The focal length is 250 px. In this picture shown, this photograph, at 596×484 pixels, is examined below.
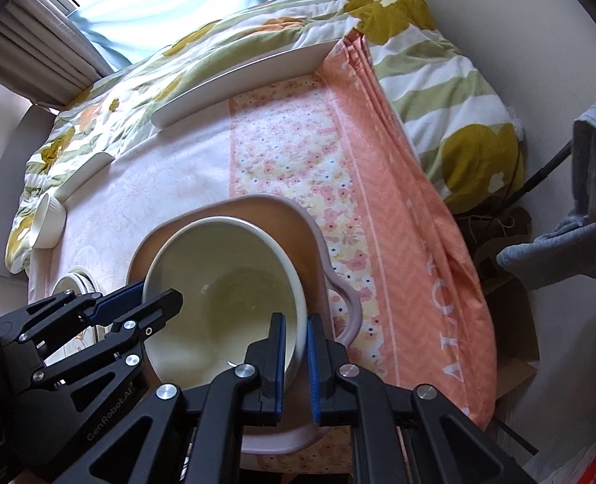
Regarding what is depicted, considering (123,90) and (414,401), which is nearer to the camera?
(414,401)

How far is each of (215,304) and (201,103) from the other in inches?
9.99

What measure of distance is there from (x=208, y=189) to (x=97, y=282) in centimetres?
20.1

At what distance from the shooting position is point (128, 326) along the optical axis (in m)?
0.102

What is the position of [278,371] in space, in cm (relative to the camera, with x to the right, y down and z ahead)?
(-0.6, 4.3, 7.7)

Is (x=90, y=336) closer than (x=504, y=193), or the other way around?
(x=90, y=336)

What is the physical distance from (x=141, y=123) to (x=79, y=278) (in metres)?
0.549

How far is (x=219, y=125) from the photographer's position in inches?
10.31

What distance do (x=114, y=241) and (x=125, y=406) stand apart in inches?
10.48

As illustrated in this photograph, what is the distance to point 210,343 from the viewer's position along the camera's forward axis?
145 millimetres

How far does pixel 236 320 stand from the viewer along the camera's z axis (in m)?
0.145

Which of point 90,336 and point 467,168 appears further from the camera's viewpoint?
point 467,168

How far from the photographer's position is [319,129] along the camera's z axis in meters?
0.223

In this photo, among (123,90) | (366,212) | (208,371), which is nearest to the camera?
(208,371)

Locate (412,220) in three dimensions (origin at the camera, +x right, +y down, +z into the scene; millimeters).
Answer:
(86, -17, 177)

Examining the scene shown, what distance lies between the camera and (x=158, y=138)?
287mm

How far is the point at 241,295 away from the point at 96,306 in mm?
93

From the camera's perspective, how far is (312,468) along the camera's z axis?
136mm

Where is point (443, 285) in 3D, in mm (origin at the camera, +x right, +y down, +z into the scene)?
(97, 28, 146)

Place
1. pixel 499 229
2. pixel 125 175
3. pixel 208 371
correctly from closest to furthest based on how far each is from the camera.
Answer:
pixel 208 371 < pixel 125 175 < pixel 499 229

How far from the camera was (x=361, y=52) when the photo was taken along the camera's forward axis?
0.587ft

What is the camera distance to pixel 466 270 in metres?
0.126
